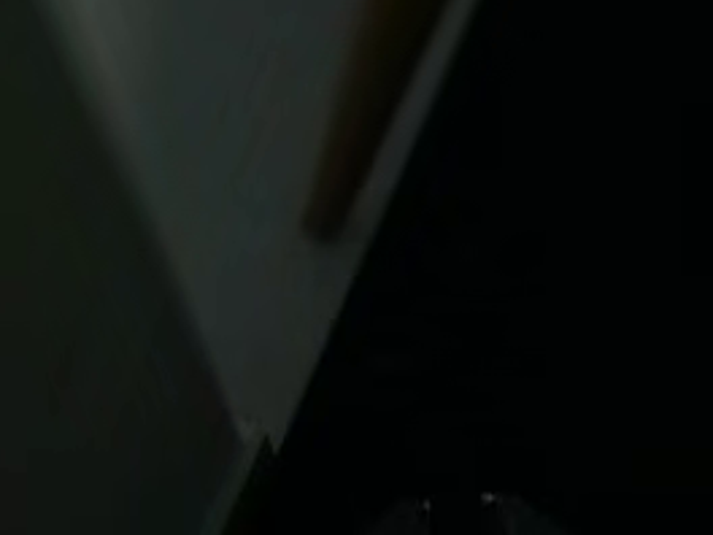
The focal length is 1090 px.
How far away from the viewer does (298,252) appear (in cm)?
75.2

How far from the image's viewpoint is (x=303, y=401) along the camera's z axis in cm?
71.8

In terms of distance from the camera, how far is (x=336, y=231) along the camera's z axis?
75.7 cm

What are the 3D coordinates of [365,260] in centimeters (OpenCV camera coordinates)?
(0.9, -0.4, 74.8)

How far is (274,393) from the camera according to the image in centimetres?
72.2

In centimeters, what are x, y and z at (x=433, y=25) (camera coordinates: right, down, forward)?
(4.1, -12.1, 56.3)

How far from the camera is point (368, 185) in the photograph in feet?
2.511

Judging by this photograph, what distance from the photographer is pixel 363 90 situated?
61.3 cm

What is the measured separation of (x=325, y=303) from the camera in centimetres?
74.0

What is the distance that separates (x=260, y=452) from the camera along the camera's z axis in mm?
668

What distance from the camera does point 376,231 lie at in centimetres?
75.5
